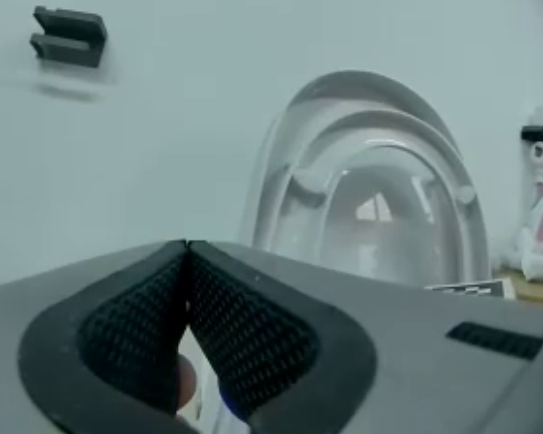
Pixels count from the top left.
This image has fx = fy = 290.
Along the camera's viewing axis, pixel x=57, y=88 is 53.0 cm out.
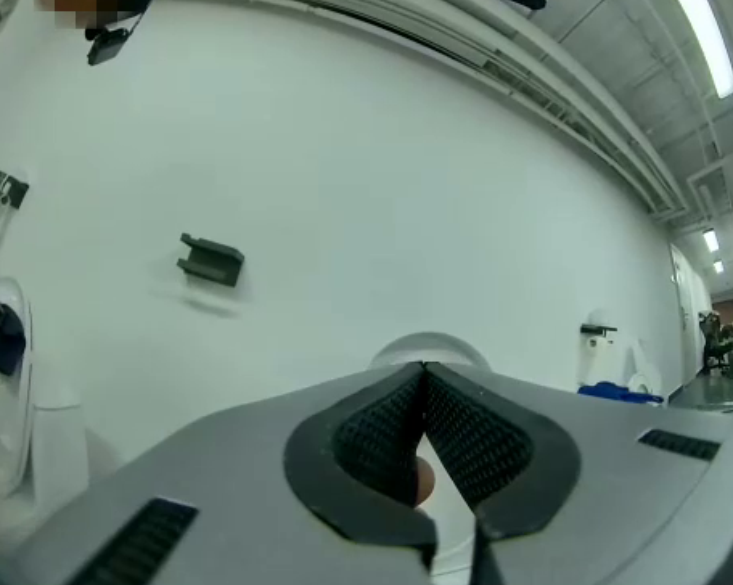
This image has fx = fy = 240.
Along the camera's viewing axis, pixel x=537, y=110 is 115.5 cm out.
